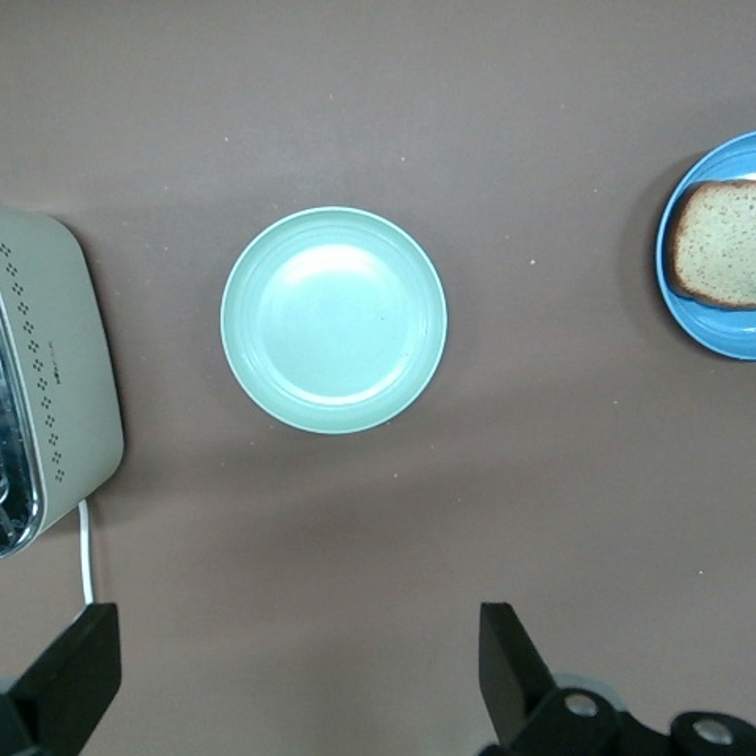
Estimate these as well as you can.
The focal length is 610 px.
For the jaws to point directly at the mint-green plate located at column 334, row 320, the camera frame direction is up.
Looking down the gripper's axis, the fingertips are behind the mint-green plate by 402mm.
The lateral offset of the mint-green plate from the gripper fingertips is 4mm right.
